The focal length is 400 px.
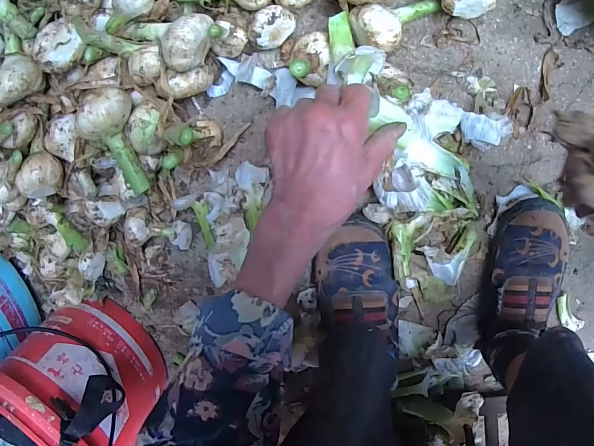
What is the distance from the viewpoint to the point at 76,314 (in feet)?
1.622

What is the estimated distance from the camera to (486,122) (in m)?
0.341

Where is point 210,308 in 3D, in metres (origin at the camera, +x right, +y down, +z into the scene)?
(-0.063, 0.058, 0.277)

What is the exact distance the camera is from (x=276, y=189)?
0.929ft

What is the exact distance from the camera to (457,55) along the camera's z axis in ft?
1.125

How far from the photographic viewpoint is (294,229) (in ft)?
0.876

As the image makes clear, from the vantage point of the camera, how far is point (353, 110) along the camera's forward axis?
0.261 metres

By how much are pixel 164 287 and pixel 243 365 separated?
294 millimetres

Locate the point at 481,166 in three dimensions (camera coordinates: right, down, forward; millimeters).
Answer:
(185, -64, 381)

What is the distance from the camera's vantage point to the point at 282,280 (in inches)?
10.53

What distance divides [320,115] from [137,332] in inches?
17.24

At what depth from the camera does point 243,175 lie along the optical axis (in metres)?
0.429

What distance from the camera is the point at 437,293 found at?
44.4cm

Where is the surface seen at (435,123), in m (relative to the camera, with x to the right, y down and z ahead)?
(0.124, -0.097, 0.354)

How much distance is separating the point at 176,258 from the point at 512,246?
1.306 ft
